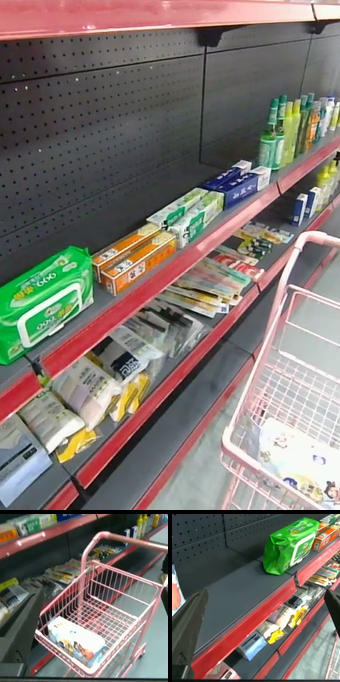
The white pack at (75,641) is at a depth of 54 centimeters.
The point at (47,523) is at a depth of 76 centimeters.
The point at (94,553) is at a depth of 134 centimeters.
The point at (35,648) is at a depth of 116 centimeters.
